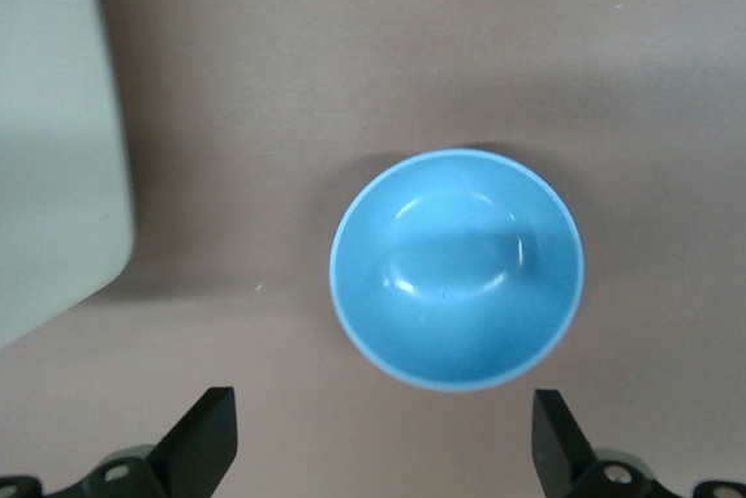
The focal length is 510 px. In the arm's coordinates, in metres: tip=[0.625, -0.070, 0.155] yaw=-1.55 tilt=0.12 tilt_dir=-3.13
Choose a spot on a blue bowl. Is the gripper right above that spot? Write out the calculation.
Blue bowl: pixel (458, 265)
Spot straight below the gripper: (398, 282)
Error right in the image ~ 0.036 m
Error up in the image ~ 0.008 m
Image right, in the arm's axes = (cos(yaw), sin(yaw)) = (cos(-1.55), sin(-1.55)) = (0.021, -1.000)
Image up, in the arm's axes = (-sin(yaw), cos(yaw)) = (1.000, 0.021)
Move = error right * image right + error up * image up = 0.036 * (0.021, -1.000) + 0.008 * (1.000, 0.021) = (0.009, -0.036) m
Goal = tip + move = (0.625, -0.070) + (0.009, -0.036) = (0.634, -0.106) m
Distance to move = sqrt(0.009**2 + (-0.036)**2) = 0.037 m
Lined up (within 0.02 m)? 0.037 >= 0.02, so no
